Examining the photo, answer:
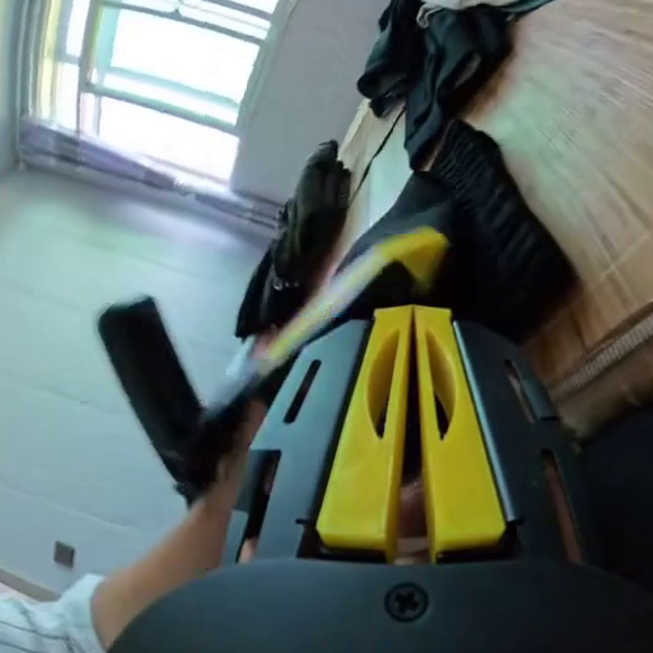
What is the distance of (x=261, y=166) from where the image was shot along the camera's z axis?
2262mm

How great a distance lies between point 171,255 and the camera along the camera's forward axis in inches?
89.63

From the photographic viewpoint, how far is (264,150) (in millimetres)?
2172

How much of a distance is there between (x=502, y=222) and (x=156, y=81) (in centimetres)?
272.2

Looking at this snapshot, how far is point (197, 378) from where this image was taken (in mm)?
1926

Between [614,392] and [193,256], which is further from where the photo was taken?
[193,256]

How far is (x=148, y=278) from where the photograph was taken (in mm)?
2130

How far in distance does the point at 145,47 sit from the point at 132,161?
29.89 inches

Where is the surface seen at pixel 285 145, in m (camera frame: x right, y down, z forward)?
(-0.294, -1.103, 2.121)

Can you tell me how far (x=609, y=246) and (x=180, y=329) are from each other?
2.14 meters

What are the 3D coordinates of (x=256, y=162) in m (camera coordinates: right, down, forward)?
(-0.488, -1.042, 2.245)

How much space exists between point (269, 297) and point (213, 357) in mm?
1064

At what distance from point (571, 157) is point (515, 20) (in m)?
0.29

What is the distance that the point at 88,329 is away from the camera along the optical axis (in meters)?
1.84

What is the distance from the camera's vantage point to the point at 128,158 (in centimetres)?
222.2

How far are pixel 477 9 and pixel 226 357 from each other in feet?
6.45

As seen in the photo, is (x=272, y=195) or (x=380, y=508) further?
(x=272, y=195)

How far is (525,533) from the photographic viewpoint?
51 mm

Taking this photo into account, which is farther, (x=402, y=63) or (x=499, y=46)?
(x=402, y=63)

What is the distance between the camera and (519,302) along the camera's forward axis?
0.17 m

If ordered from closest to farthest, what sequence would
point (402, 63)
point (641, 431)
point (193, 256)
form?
point (641, 431)
point (402, 63)
point (193, 256)

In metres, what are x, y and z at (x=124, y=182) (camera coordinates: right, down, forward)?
(-1.489, -0.993, 2.353)

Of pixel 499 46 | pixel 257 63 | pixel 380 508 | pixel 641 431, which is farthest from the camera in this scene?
pixel 257 63
